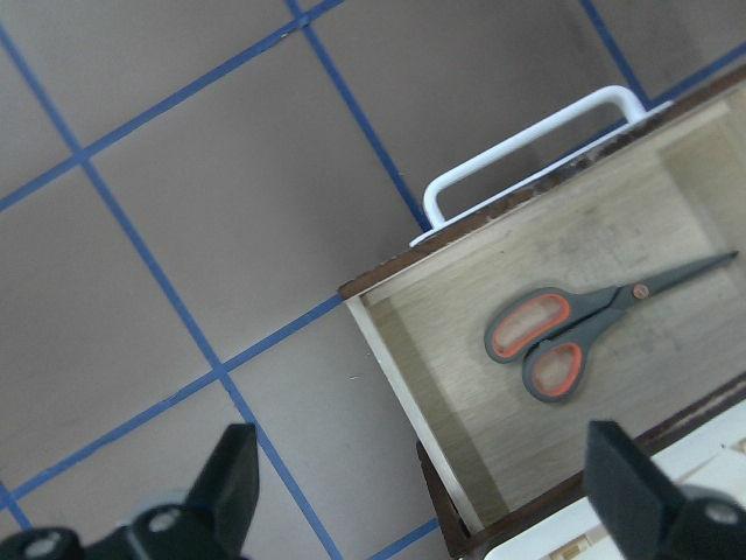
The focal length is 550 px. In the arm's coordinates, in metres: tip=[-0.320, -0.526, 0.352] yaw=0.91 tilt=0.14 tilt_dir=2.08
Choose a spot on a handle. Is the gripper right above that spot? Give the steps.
Handle: pixel (537, 315)
Going straight down, the gripper lands at: (387, 308)
Gap right in the image ~ 0.110 m
Gap up in the image ~ -0.008 m
Image right, in the arm's axes = (cos(yaw), sin(yaw)) = (cos(0.91), sin(0.91)) = (0.614, 0.790)
Image up, in the arm's axes = (-sin(yaw), cos(yaw)) = (-0.790, 0.614)
Move = gap right * image right + gap up * image up = 0.110 * (0.614, 0.790) + (-0.008) * (-0.790, 0.614) = (0.074, 0.082) m
New position = tip + move = (-0.320, -0.526) + (0.074, 0.082) = (-0.246, -0.444) m
Length of the move = sqrt(0.074**2 + 0.082**2) = 0.110 m
Lined up (within 0.02 m)? 0.110 >= 0.02, so no
